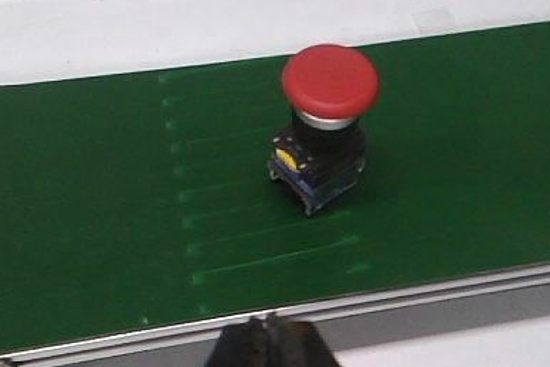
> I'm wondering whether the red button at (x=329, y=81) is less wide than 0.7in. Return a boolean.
false
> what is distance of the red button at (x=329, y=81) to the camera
Its depth is about 27.4cm.
